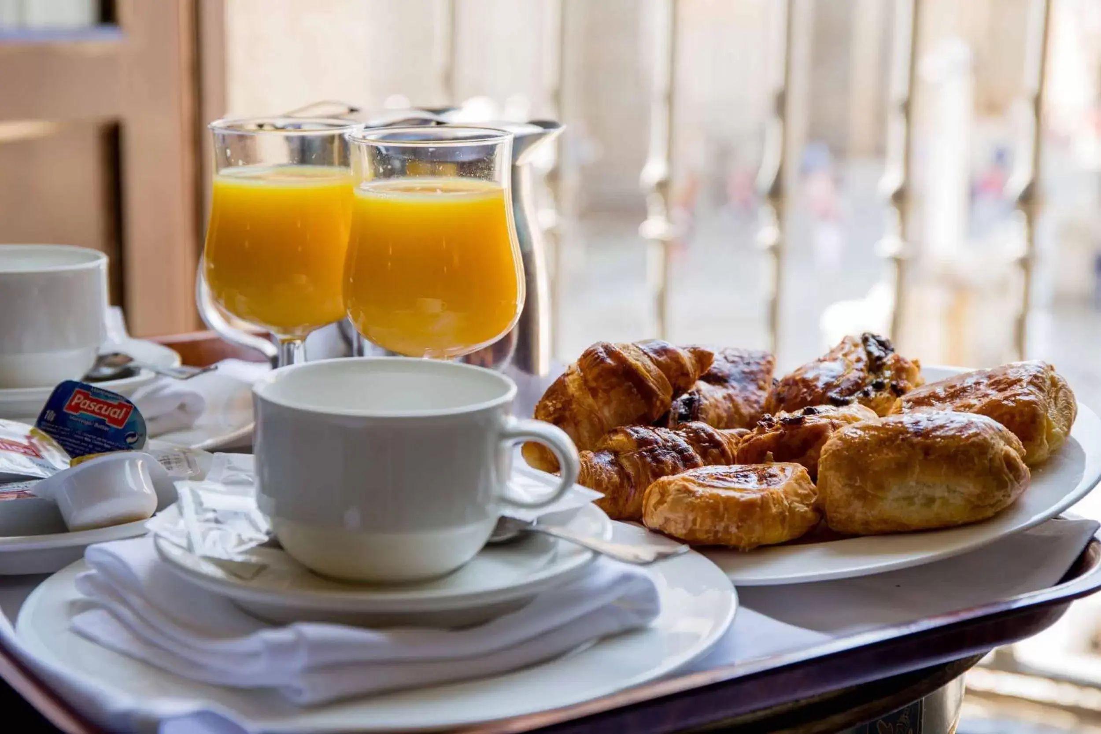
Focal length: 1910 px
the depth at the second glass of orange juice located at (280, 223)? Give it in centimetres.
About 91.9 centimeters.

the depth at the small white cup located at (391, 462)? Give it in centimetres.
About 63.8 centimeters.

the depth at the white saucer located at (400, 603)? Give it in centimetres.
About 63.6 centimeters.

